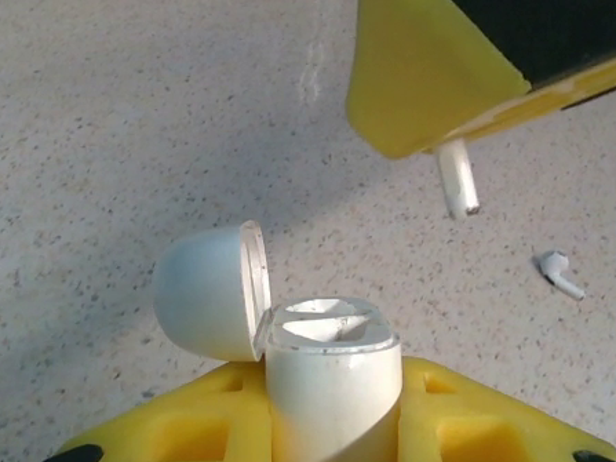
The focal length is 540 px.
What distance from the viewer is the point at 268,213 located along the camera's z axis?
321 mm

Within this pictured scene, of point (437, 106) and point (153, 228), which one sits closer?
point (437, 106)

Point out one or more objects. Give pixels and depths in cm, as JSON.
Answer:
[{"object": "white charging case", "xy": [325, 397], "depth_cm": 7.3}, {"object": "lid", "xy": [211, 290], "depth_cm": 7.8}]

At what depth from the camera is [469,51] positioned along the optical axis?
74 millimetres

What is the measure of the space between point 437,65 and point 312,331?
0.045 metres

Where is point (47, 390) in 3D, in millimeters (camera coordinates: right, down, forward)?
(-105, 64, 224)

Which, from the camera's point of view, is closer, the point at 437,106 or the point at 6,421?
the point at 437,106

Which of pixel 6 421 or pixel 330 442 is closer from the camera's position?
pixel 330 442

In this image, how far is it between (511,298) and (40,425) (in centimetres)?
23.9

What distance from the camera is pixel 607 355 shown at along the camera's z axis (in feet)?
0.933

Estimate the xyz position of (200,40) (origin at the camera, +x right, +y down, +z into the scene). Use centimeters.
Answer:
(-9.5, -16.8, 46.6)

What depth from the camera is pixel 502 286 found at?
309 mm

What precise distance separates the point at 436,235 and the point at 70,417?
0.716ft

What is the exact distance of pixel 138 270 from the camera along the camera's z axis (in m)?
0.275

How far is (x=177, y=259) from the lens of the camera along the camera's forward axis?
0.272 feet

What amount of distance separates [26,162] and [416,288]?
9.36 inches

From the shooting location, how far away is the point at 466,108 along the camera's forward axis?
7.9 centimetres

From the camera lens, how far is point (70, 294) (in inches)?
10.19
